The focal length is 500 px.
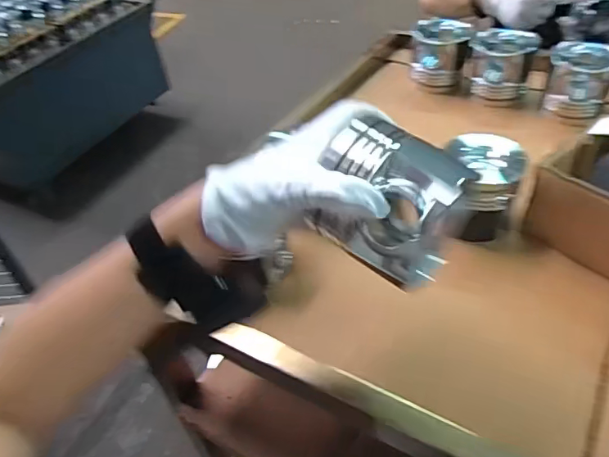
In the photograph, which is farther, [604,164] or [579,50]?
[579,50]

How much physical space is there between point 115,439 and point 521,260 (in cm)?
140.2

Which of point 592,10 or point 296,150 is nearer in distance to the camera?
point 296,150

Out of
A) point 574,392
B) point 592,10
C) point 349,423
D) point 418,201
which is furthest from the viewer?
point 592,10

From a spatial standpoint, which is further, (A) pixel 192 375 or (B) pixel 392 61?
(B) pixel 392 61

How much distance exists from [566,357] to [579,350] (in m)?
0.014

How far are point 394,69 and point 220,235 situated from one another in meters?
0.690

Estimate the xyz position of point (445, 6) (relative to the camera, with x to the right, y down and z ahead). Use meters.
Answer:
(0.327, -0.507, 1.159)

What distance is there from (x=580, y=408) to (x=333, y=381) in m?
0.226

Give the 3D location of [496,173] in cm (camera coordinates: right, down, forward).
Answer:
(21.1, -6.0, 54.0)

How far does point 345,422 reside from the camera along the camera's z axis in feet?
1.892

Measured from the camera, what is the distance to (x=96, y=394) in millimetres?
1444

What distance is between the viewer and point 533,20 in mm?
988

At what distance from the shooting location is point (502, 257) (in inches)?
21.65

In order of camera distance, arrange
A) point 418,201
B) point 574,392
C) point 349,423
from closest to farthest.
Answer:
point 418,201 < point 574,392 < point 349,423

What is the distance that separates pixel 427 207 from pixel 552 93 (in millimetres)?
546

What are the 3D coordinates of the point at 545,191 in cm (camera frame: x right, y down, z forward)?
(25.9, -3.9, 52.3)

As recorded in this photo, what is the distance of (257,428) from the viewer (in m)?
0.646

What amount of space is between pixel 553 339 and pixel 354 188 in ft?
1.028

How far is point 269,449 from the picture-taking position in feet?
2.095

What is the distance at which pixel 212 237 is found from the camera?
330 mm

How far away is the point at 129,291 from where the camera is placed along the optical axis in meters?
0.358

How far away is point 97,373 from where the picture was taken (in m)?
0.365
